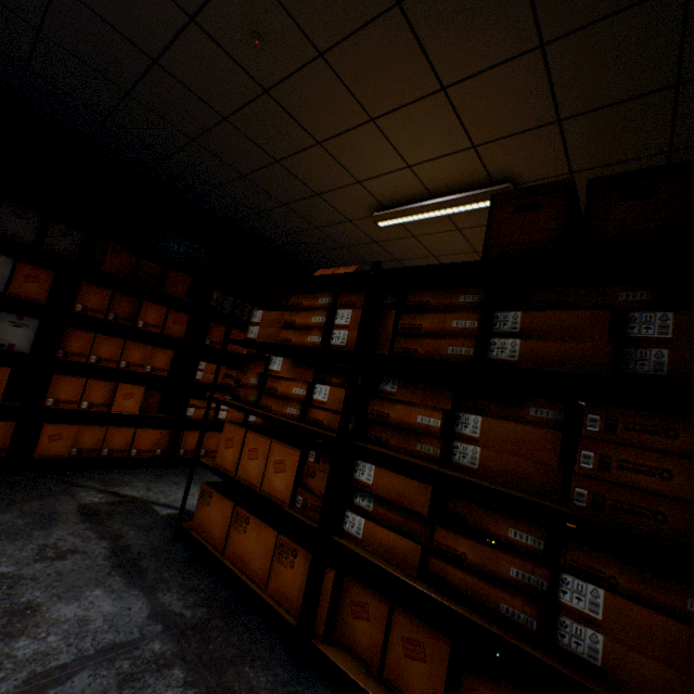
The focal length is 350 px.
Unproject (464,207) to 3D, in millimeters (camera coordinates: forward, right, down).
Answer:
(2846, 965, -1143)

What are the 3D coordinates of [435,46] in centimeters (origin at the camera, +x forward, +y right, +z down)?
(175, 45, -152)

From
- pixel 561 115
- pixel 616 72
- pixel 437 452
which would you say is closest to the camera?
pixel 437 452

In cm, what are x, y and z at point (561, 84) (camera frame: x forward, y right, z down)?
(181, 112, -137)

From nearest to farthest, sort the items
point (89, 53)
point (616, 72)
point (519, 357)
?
point (519, 357), point (616, 72), point (89, 53)

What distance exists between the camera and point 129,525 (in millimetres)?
2344

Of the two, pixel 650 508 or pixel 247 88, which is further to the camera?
pixel 247 88

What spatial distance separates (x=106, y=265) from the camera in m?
3.15

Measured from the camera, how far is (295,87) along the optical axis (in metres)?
2.17

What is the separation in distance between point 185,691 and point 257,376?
57.8 inches

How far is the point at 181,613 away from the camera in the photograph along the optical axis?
5.36 feet

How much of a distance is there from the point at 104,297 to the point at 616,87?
3.96 m

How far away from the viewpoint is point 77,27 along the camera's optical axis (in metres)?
2.07

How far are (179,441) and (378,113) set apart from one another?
3.63m

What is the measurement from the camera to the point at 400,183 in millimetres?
2896

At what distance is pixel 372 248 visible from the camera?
427cm

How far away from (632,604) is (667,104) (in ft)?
7.59

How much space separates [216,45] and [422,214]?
186 centimetres

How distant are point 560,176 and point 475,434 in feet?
7.02

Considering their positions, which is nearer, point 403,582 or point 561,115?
point 403,582

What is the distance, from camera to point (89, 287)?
122 inches

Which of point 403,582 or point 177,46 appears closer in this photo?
point 403,582

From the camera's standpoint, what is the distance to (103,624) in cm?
148
